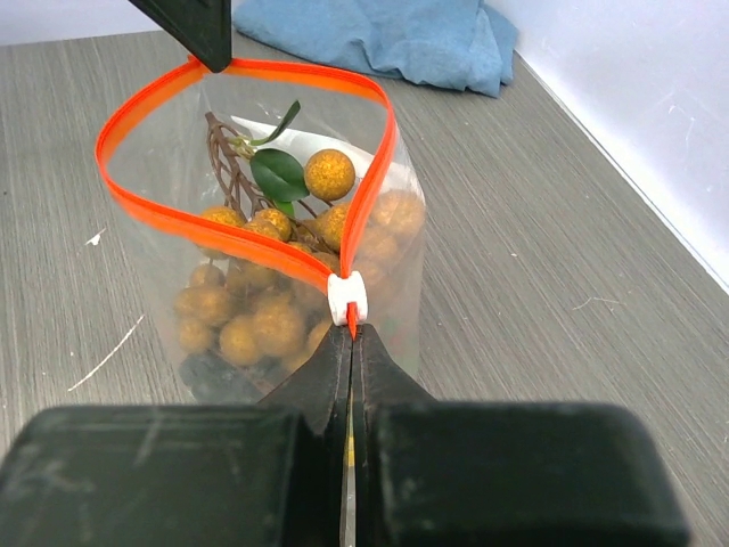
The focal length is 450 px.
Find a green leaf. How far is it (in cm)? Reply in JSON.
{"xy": [277, 171], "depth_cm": 25.0}
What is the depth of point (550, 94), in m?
0.636
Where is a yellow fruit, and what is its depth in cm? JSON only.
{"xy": [330, 176], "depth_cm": 23.3}
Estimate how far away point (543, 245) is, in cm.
48.6
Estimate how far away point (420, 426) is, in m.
0.034
